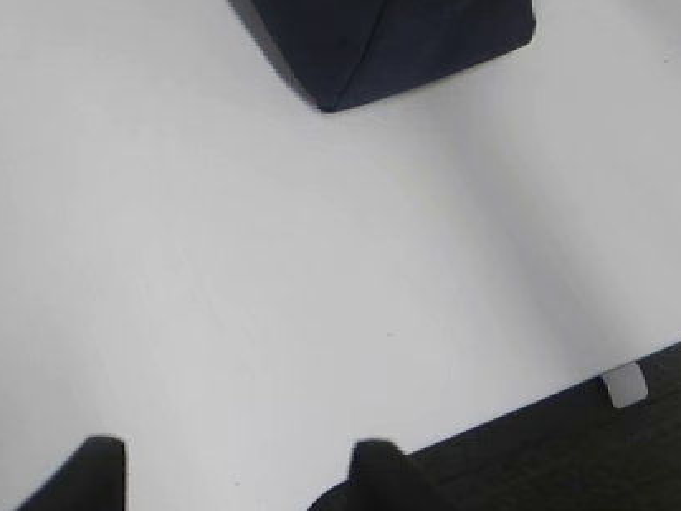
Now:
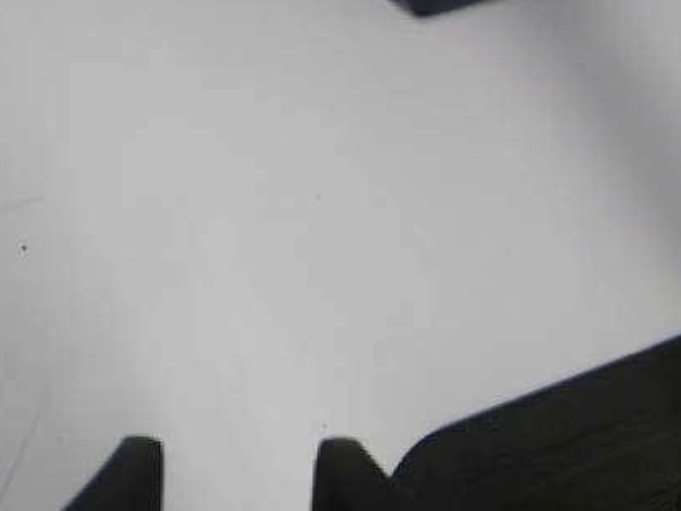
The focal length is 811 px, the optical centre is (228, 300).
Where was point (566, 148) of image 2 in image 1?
[447, 234]
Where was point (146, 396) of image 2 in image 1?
hidden
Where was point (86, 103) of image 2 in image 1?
[25, 186]
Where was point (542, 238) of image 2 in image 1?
[426, 315]
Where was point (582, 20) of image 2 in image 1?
[464, 120]
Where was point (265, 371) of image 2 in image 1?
[184, 434]
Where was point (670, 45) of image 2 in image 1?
[537, 144]
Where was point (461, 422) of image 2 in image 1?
hidden
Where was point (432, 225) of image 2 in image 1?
[332, 302]
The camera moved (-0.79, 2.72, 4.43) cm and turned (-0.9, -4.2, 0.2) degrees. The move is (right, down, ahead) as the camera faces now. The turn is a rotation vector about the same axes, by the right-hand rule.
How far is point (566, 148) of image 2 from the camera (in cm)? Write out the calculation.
Match in image 1: (447, 234)
Lens distortion: small
Corrected for the turn = (447, 234) rotated by (0.9, 4.2, -0.2) degrees = (512, 219)
Shift in y = 219 - 148 = 71 px
Pixels from centre = 219 - 300 = -81 px
Depth = (focal length × move down - pixels from centre × move ahead) / shift = (811 × 2.72 - (-81) × 4.43) / 71 = (2205.92 - (-358.83)) / 71 = 2564.75 / 71 = 36.1 cm
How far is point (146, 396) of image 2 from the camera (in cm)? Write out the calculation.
Match in image 1: hidden, so can't triangulate
Estimated depth ≈ 33.7 cm
